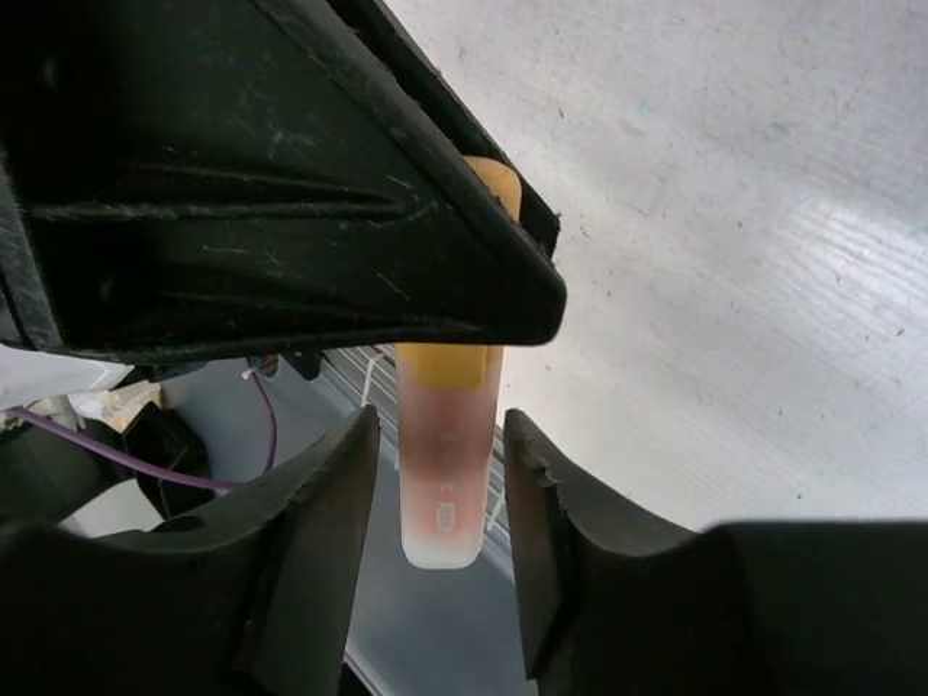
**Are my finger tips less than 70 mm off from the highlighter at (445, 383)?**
Yep.

